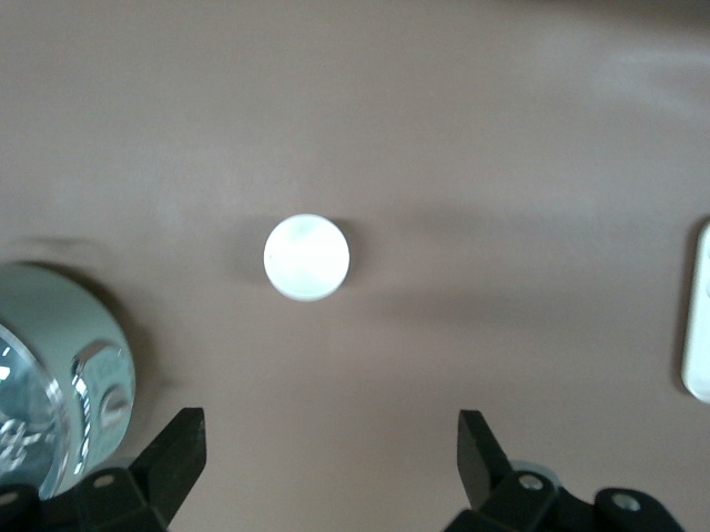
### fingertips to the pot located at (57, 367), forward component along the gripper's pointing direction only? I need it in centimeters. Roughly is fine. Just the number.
19

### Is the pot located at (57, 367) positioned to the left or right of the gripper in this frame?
left

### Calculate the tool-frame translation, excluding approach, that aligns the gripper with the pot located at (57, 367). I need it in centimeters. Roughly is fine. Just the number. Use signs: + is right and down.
[-24, 4]

